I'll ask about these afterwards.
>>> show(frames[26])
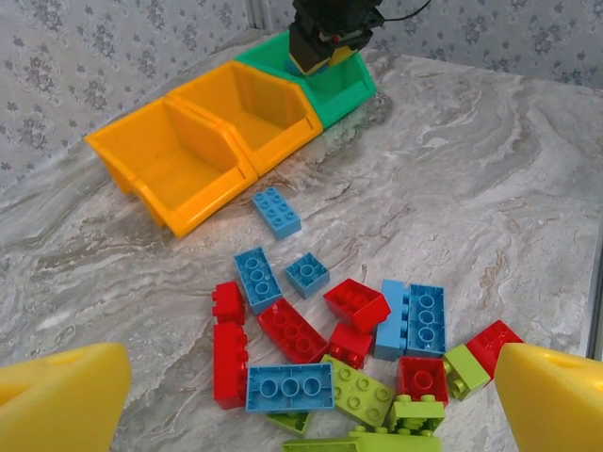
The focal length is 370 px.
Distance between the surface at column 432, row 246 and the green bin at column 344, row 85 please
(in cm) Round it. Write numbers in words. Thirty-one centimetres
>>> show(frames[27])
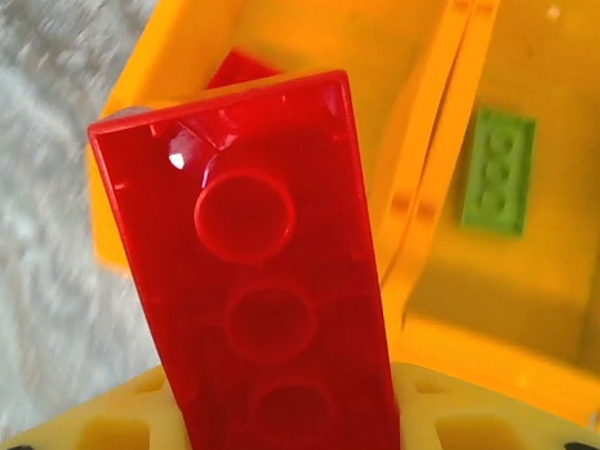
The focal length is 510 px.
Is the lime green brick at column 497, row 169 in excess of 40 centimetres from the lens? Nope
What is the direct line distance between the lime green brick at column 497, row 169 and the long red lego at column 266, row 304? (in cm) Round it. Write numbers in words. Twenty-two centimetres
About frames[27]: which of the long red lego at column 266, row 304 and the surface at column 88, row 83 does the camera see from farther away The surface at column 88, row 83
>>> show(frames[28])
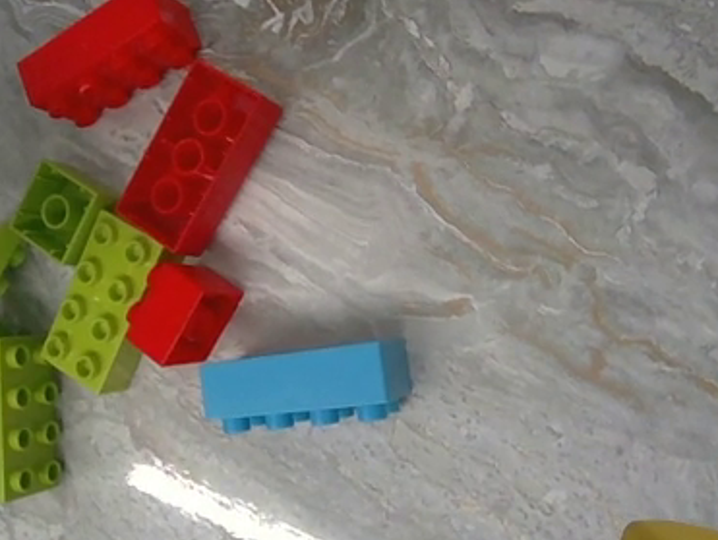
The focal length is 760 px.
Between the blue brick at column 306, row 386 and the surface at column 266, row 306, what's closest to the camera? The blue brick at column 306, row 386
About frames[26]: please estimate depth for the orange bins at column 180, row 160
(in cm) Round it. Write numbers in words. Fifty-two centimetres
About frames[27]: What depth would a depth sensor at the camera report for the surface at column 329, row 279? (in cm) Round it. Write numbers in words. Six centimetres
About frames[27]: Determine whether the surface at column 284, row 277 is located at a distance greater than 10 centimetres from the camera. Nope
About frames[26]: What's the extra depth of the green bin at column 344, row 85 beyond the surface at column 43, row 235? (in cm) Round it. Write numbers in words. Twelve centimetres
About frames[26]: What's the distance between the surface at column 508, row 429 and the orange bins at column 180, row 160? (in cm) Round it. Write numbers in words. Forty-eight centimetres
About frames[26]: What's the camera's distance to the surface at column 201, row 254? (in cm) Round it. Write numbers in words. Forty-two centimetres
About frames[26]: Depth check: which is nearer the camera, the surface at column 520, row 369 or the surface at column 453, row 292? The surface at column 520, row 369
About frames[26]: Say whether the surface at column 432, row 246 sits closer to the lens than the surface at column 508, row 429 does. Nope
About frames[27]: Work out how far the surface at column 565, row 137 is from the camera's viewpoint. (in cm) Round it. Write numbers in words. Twenty-seven centimetres
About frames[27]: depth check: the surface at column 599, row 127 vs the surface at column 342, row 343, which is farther The surface at column 599, row 127
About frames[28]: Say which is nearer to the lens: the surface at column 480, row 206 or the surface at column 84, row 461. The surface at column 480, row 206
